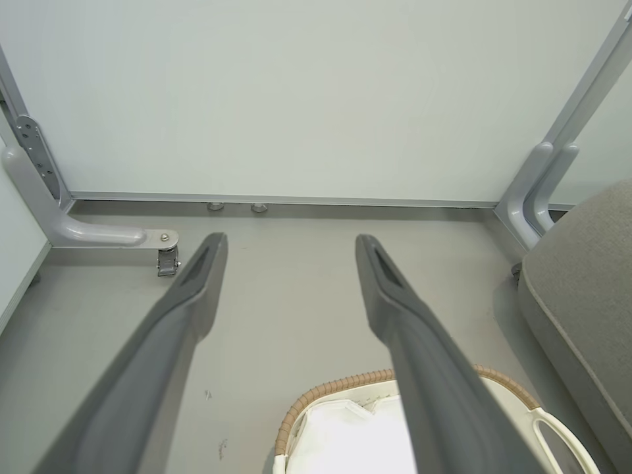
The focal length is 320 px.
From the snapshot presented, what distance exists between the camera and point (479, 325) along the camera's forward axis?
0.655 metres

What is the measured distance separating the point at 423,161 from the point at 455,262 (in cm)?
24.9

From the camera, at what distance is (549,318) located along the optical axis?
53.1 cm

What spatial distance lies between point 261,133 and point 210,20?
0.198m

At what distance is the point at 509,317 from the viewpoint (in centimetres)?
67.5

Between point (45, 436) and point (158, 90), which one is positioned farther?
point (158, 90)

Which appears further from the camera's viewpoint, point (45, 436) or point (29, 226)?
point (29, 226)

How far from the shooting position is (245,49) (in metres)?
0.514

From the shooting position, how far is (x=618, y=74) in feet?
2.078

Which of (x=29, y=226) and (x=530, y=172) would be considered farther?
(x=530, y=172)

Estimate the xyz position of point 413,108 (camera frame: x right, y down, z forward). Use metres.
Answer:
(0.182, -0.240, 0.628)

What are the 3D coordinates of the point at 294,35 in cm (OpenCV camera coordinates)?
(-3.4, -31.8, 51.1)

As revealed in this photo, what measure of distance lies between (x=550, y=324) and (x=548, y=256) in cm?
10.9

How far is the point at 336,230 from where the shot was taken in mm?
803

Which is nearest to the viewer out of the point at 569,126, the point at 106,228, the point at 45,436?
the point at 45,436

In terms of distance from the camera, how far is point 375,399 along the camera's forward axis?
1.320 feet

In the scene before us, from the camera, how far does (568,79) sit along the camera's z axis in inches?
24.77

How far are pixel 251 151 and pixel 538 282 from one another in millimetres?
562

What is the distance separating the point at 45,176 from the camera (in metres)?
0.599

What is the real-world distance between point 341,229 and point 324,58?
1.272 feet

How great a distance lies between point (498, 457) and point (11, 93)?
0.765 m

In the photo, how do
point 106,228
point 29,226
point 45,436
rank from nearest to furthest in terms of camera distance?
1. point 45,436
2. point 29,226
3. point 106,228

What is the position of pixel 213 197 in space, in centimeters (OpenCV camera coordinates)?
(-23.0, -8.9, 70.7)
